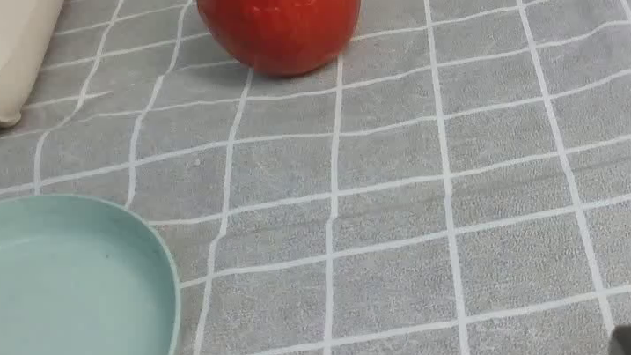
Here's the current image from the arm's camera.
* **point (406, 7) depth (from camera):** 0.436 meters
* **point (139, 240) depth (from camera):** 0.332 meters
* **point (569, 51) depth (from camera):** 0.364 meters
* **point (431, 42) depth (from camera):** 0.403 meters
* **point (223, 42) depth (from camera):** 0.399 meters
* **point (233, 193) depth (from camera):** 0.355 meters
